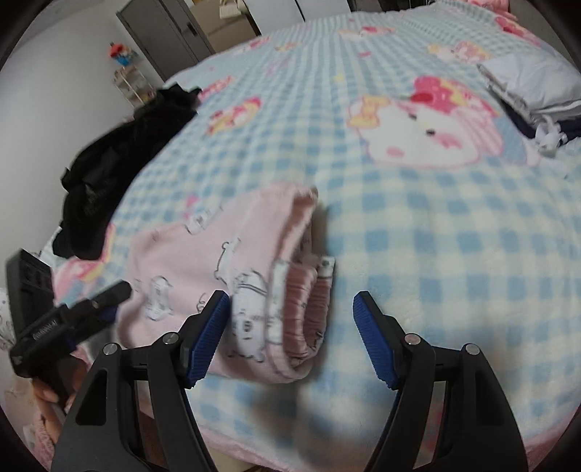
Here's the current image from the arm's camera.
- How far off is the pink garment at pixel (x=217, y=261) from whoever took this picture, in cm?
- Close to 13.0 cm.
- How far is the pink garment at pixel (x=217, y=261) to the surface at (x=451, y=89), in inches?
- That's roughly 13.0 in.
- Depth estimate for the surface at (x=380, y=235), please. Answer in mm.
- Depth: 131 mm.
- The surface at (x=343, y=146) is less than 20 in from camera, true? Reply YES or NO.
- YES
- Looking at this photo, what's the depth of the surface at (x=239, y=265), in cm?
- It's about 11.4 cm away.
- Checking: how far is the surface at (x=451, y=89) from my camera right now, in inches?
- Maybe 7.2 in.
